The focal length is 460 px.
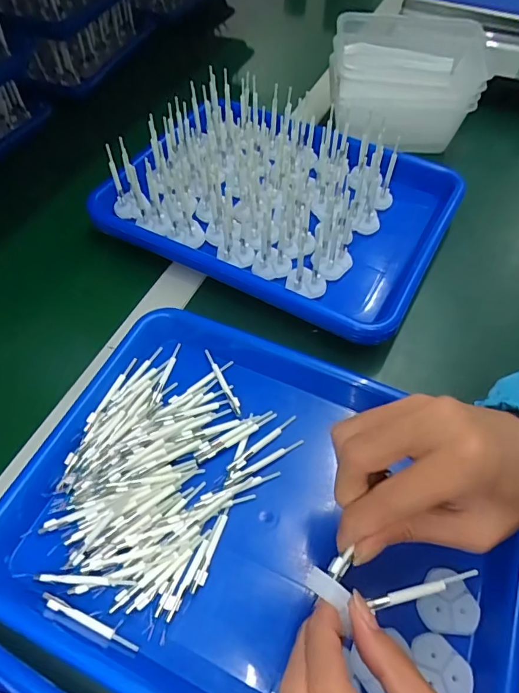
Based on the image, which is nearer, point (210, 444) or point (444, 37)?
point (210, 444)

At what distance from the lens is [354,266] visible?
0.445 meters

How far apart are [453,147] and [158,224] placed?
0.389 m

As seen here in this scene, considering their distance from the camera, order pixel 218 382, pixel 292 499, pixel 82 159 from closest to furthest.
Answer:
1. pixel 292 499
2. pixel 218 382
3. pixel 82 159

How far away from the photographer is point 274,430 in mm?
363

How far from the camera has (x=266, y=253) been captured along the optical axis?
427 mm

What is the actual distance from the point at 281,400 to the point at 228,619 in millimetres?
160

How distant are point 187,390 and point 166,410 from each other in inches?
1.07

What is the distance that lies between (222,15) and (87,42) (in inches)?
18.53

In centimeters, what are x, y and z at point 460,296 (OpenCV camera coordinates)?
(20.1, -5.0, 46.4)

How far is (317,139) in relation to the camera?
0.546m

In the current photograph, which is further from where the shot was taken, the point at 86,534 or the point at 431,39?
the point at 431,39

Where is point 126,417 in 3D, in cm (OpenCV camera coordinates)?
(-10.2, 5.4, 35.5)

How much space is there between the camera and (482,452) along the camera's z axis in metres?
0.204

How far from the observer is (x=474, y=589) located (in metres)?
0.297

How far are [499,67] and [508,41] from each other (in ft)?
0.103

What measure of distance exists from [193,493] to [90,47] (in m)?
0.704

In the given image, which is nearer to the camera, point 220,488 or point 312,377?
point 220,488

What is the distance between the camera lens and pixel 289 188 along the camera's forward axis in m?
0.491

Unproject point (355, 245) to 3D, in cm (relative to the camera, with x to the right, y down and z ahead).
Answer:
(9.5, -10.0, 46.1)

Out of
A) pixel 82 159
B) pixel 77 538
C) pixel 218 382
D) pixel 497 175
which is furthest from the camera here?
pixel 82 159

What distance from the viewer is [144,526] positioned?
0.315 metres

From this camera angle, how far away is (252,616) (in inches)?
11.79
